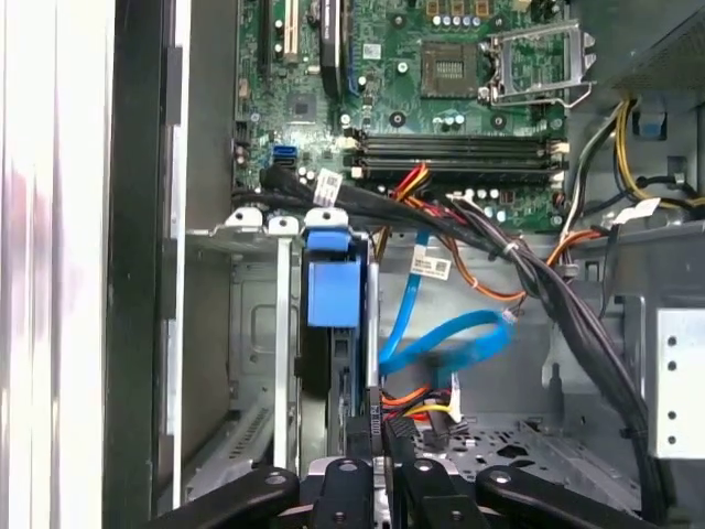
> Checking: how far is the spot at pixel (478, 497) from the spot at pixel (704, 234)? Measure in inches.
6.7in.
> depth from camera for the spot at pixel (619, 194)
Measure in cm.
32.6cm.
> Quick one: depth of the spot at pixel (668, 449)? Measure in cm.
17.6cm.
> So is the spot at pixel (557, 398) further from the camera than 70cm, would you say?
No.
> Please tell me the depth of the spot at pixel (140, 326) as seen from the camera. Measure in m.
0.164m.
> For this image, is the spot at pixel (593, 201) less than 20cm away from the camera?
No.
